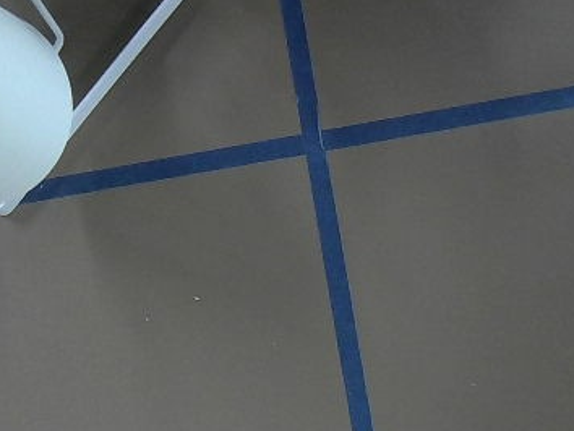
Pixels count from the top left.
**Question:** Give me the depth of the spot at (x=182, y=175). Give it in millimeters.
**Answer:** In this image, the depth of the spot at (x=182, y=175) is roughly 363 millimetres.

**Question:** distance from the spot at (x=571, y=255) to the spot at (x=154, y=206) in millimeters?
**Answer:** The Euclidean distance from the spot at (x=571, y=255) to the spot at (x=154, y=206) measures 197 millimetres.

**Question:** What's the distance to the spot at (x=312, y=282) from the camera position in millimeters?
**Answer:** From the viewpoint of this photo, the spot at (x=312, y=282) is 357 millimetres away.

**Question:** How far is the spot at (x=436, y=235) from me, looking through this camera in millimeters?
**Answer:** The picture puts the spot at (x=436, y=235) at a depth of 357 millimetres.

